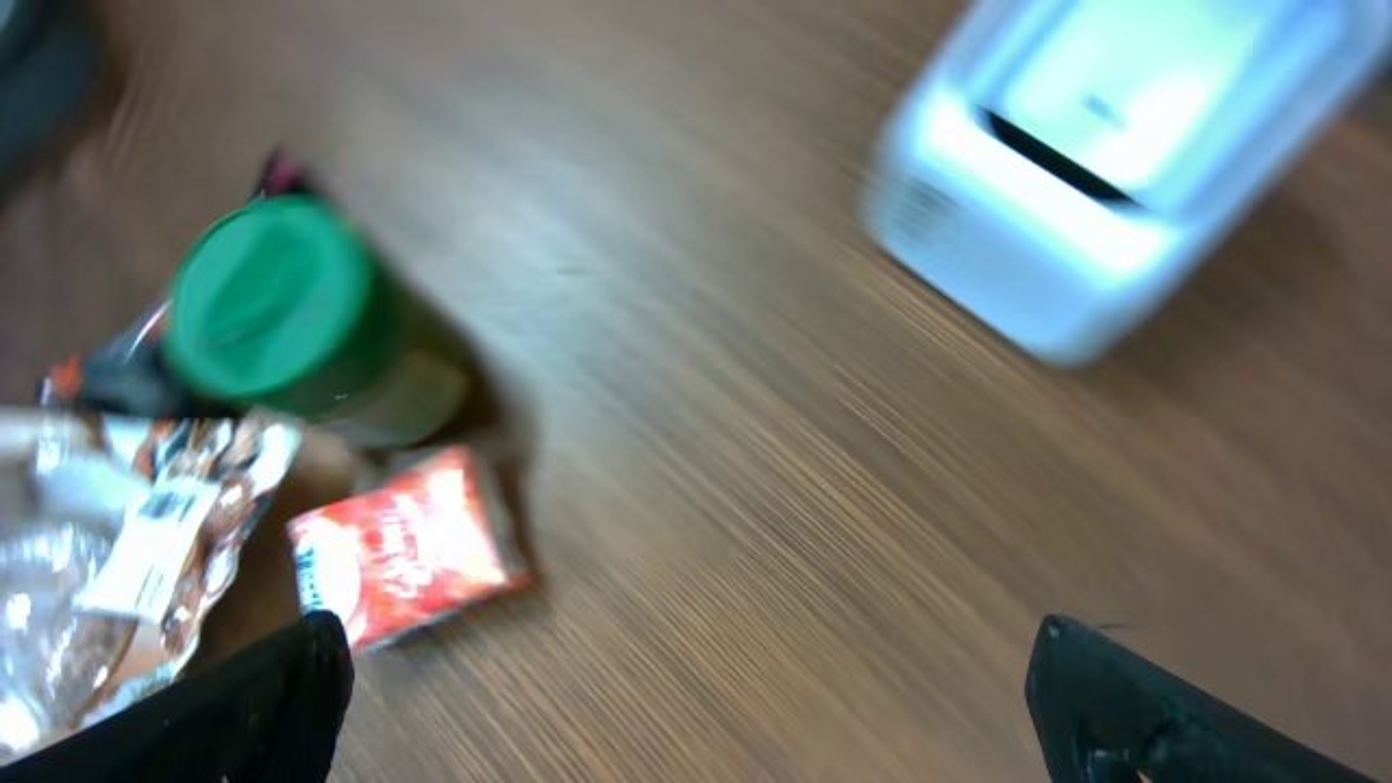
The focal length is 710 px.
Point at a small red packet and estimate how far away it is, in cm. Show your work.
Position in the image: (407, 553)
Edge pixels: (376, 490), (430, 621)
Size in pixels = sqrt((430 - 376)**2 + (621 - 490)**2) = 142 px
Physical size ~ 5.2 cm
Distance = focal length * physical size / size in pixels = 710 * 5.2 / 142 = 26.0 cm
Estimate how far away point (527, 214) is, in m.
0.31
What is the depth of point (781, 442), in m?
0.27
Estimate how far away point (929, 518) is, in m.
0.25
